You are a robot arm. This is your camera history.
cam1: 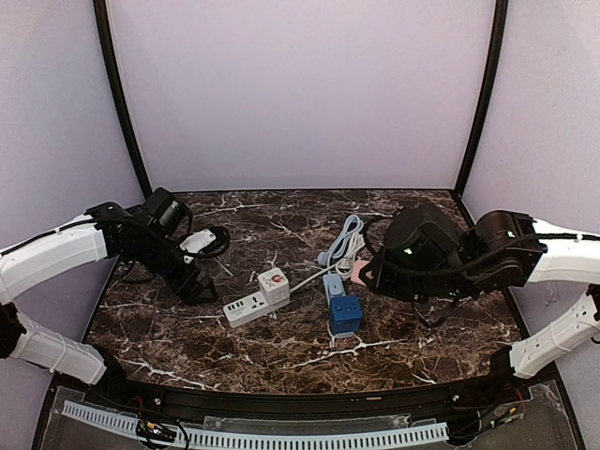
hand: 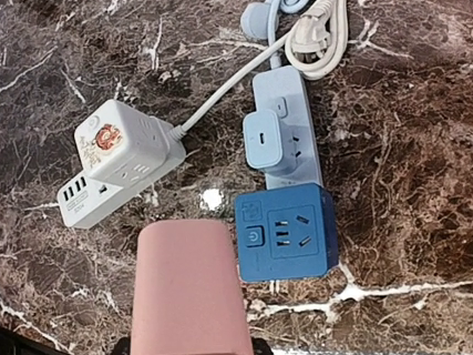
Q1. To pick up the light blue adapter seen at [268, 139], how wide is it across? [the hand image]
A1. About 28 mm.

